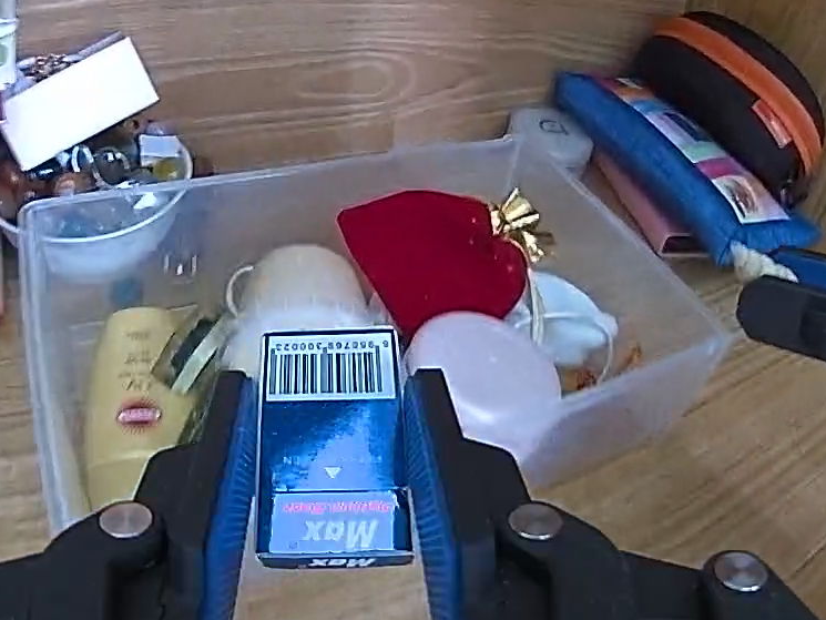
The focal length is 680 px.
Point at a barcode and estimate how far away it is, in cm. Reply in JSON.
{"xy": [307, 366], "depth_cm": 12.7}
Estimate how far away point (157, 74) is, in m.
0.373
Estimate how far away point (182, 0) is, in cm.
35.4
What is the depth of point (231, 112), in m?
0.405
